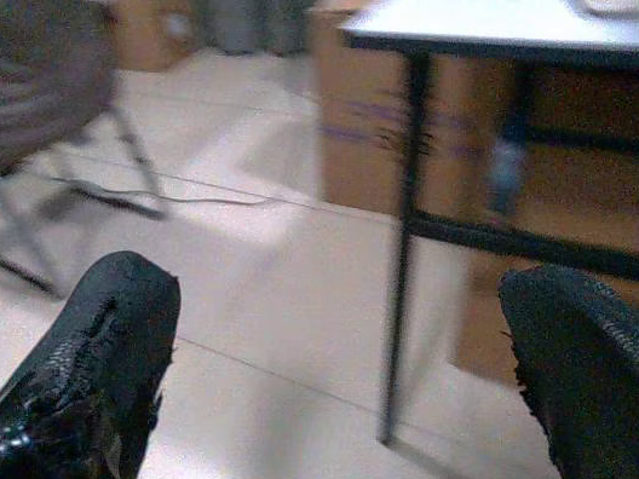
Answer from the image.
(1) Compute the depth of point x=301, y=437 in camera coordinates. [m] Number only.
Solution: 0.879
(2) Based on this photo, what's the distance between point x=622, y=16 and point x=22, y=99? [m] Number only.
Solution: 1.008
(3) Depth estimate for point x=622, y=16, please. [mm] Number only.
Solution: 435
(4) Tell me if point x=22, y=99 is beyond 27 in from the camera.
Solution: Yes.
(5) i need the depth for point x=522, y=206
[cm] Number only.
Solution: 63.5
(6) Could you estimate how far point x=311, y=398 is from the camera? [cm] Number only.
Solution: 93.3
